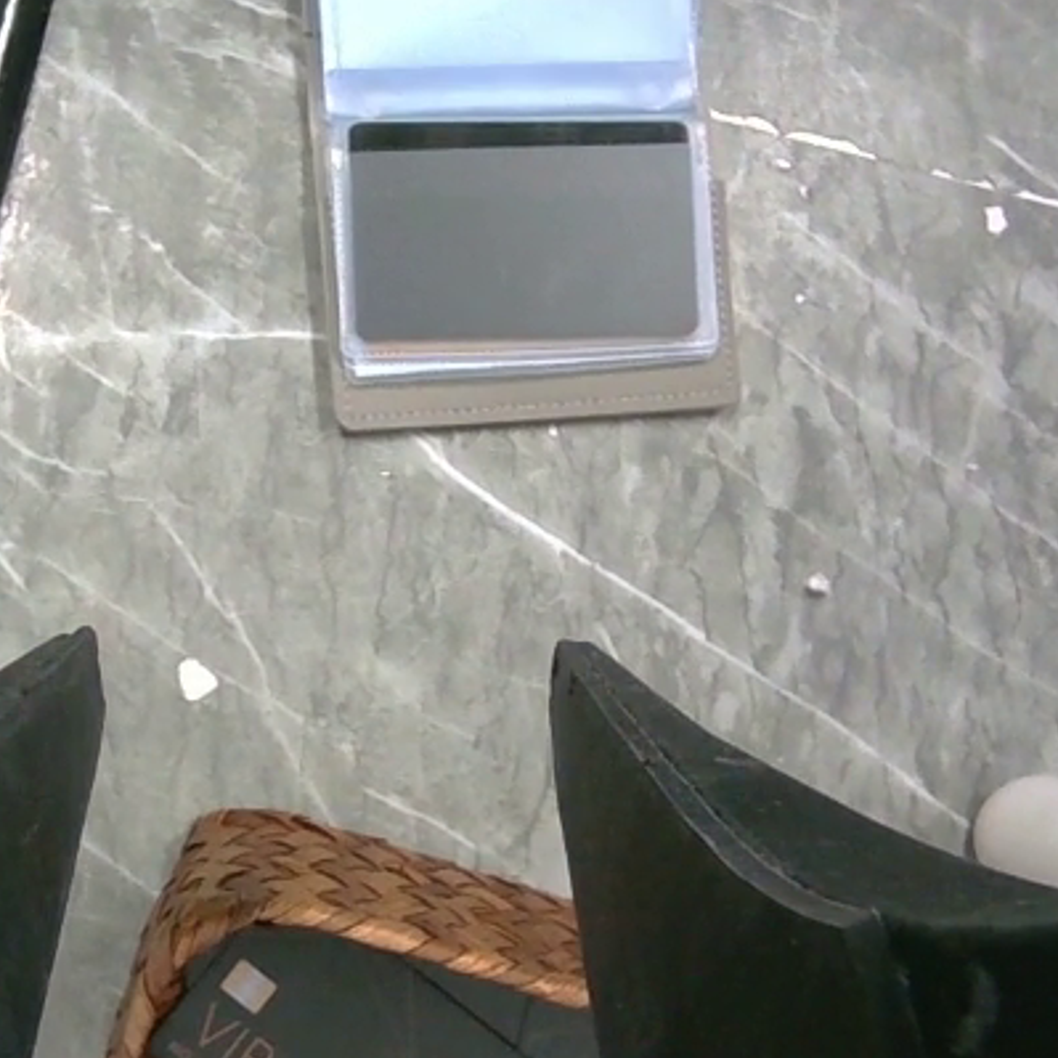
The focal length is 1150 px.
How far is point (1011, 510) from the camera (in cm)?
30.3
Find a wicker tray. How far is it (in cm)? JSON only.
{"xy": [274, 868], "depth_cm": 22.8}
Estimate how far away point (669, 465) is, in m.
0.295
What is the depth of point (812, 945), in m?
0.062
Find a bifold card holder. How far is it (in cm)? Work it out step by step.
Position in the image: (510, 133)
Edge pixels: (313, 165), (705, 139)
Size in the image = √((705 - 313)² + (165 - 139)²) = 393 px
True size ≈ 10.3 cm
Depth = focal length · true size / size in the image = 1150 · 10.3 / 393 = 30.1 cm
